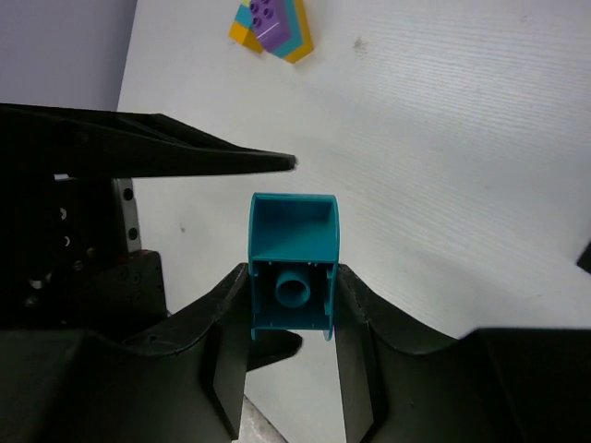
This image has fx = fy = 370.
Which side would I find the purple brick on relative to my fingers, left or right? Hmm, left.
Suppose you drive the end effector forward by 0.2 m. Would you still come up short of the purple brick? Yep.
